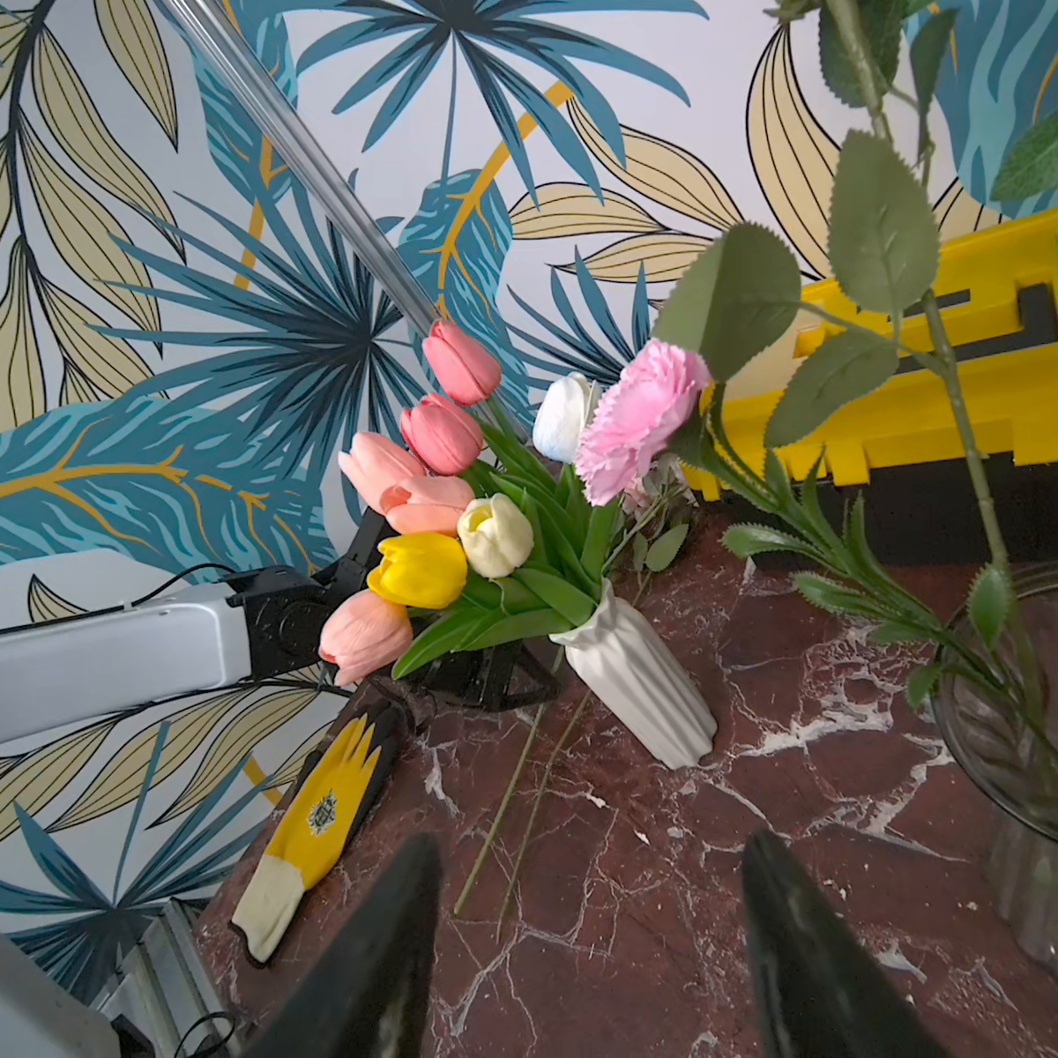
Q1. To start with the rightmost of the two items in the image, which should the arm pick up, the pink carnation or the leaf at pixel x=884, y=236?
A1. the leaf

Q2. If someone named the wrong side of the leaf for the pink carnation from the camera's view, which side would a correction say: left or right?
A2. left

Q3. Looking from the bottom of the picture upward, is the leaf seen earlier than the pink carnation?
A3. no

Q4. Scrolling through this picture from its lower end, which of the pink carnation or the leaf do you come across first?
A4. the pink carnation

